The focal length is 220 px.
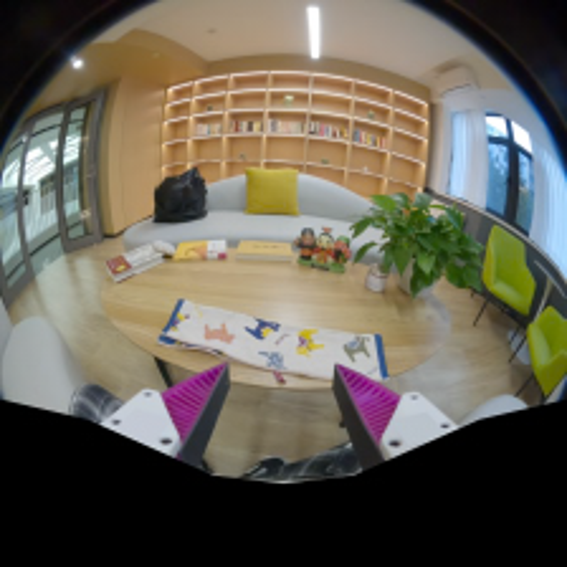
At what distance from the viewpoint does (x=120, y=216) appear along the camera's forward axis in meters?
2.08

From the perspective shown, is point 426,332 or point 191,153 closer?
point 426,332

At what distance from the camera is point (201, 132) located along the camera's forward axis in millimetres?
2489

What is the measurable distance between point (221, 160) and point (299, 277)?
273.9 cm

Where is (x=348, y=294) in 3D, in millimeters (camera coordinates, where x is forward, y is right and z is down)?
(647, 193, 36)

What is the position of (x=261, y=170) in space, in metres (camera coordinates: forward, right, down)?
(1.503, -0.164, -0.836)

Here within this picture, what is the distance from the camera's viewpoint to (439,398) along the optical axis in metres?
0.80

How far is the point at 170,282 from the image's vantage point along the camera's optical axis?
0.62 meters

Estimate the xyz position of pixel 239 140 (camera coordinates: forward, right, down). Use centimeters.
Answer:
(261.3, -63.1, -201.0)

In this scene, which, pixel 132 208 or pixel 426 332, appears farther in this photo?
pixel 132 208

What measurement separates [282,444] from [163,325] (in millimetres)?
597

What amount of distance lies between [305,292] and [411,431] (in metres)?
0.58

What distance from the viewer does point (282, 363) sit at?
1.337 ft

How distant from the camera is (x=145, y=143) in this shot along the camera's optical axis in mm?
2044

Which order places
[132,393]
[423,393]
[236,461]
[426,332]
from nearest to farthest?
[426,332] < [236,461] < [132,393] < [423,393]

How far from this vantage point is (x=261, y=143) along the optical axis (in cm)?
253.8

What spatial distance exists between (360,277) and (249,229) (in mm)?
743

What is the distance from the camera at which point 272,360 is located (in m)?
0.41

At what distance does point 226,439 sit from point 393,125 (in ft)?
11.55

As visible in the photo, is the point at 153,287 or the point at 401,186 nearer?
the point at 153,287

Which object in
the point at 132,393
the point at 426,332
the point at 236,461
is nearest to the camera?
the point at 426,332

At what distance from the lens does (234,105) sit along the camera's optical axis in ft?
7.46

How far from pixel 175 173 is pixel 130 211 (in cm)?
103.2
